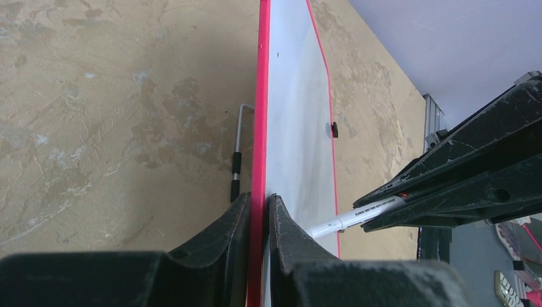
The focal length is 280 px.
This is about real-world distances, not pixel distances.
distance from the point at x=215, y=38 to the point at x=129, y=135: 0.187 meters.
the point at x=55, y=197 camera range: 0.224 meters.
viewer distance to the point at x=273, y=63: 0.176 meters.
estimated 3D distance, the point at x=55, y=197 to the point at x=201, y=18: 0.281 meters.
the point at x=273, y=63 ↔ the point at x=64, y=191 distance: 0.204 meters.
